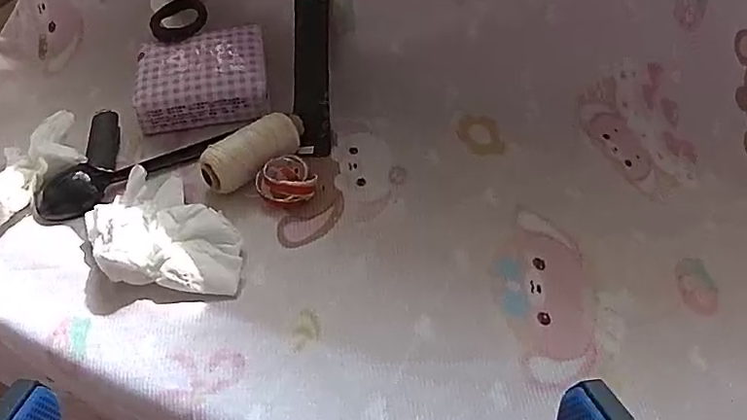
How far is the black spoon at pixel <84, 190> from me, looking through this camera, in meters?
about 0.286 m
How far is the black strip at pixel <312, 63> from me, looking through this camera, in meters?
about 0.313 m
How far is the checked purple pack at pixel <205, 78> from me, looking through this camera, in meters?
about 0.312 m
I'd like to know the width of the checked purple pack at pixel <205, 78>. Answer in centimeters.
about 7.3 cm
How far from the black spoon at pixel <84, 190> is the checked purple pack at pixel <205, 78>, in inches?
about 3.4 in
